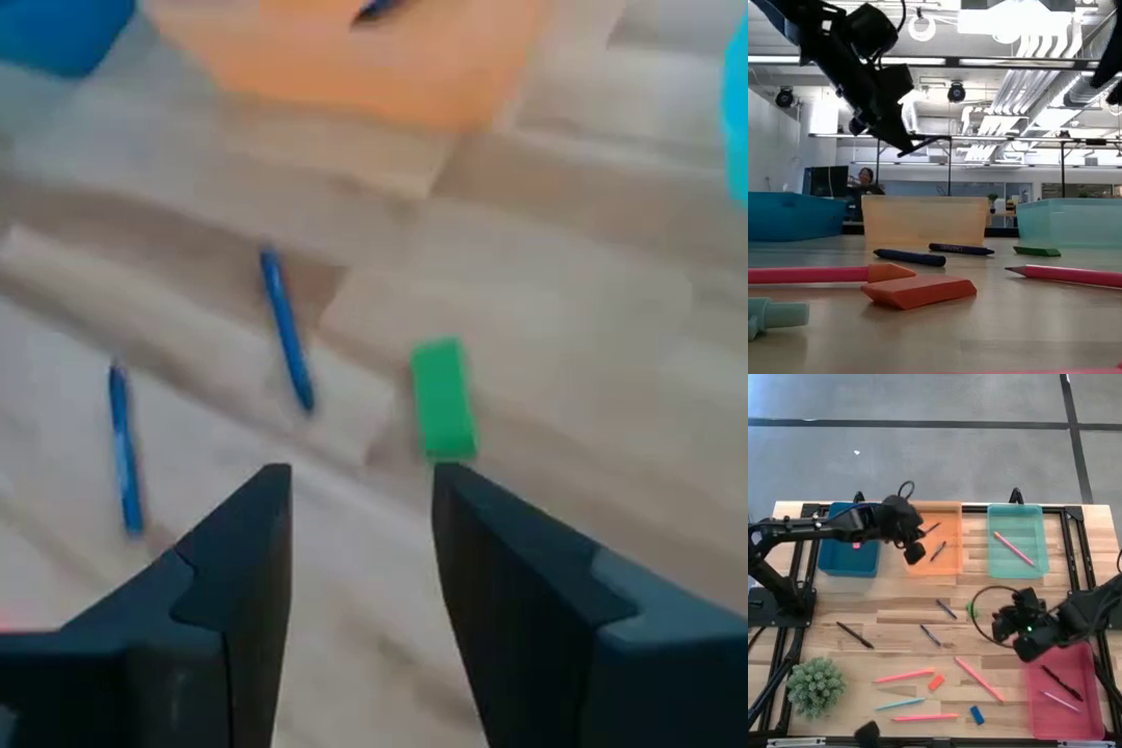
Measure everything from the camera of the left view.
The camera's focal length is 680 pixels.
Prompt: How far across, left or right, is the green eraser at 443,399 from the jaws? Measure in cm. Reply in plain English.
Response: The TCP must translate sideways to align with the green eraser at 443,399, by 4 cm to the right.

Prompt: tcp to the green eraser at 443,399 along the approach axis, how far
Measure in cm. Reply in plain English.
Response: In the pointing direction, the distance still to close between the jaws and the green eraser at 443,399 is 15 cm.

